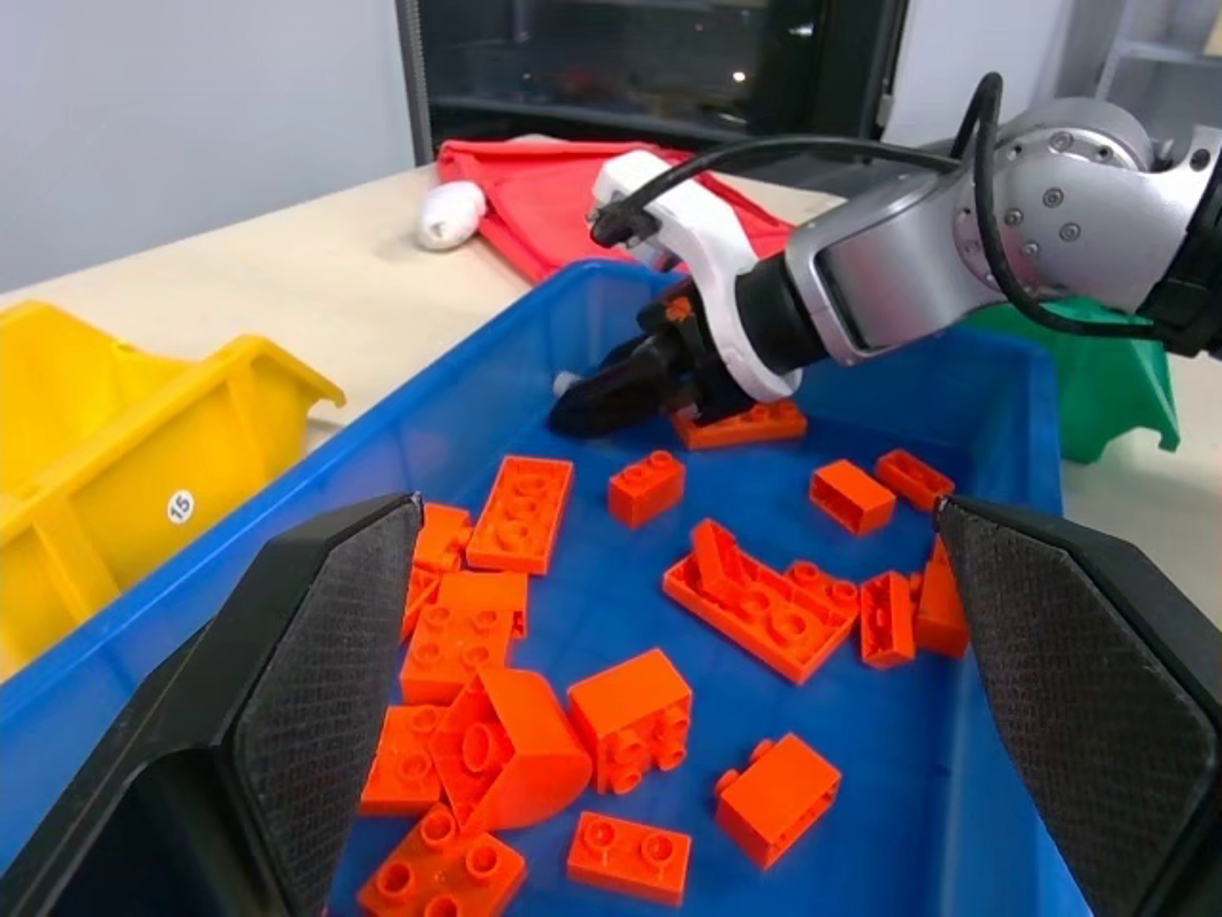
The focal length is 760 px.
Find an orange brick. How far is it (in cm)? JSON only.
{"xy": [617, 854], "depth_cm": 19.2}
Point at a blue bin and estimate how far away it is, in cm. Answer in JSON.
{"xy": [930, 830], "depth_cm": 20.7}
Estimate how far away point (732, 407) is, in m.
0.325
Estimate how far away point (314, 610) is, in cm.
6.9
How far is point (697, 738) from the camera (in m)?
0.229
